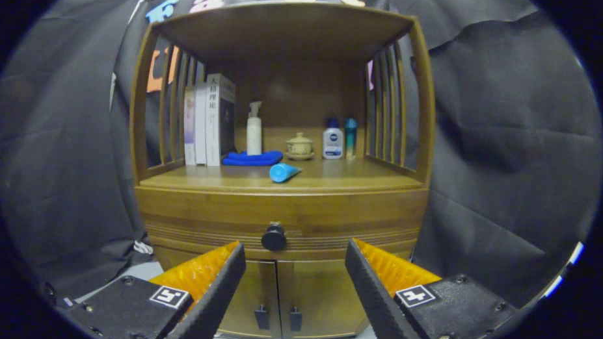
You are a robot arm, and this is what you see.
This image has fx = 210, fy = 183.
The small lidded pot at (299, 147) — depth? In metres, please. 0.561
Along the camera's optical axis, how much farther is the spot at (252, 121) than the dark round knob at (273, 238)? In metres, please. 0.299
What distance is the countertop at (356, 175) from the camera at? In metres, please. 0.390
Of the wooden cabinet at (284, 212) and the folded blue cloth at (253, 160), which one is farther from the camera? folded blue cloth
For this image, determine the depth of the light blue tube at (284, 171). In metres, please. 0.342
distance camera the spot at (327, 122)
In metres, please. 0.612
In three-dimensional space, how far apart are the wooden cabinet at (284, 212) and the countertop at (356, 175)? In metres, please. 0.167
Along the viewing direction, how far away is the white pump bottle at (254, 129)? In metres, please. 0.579
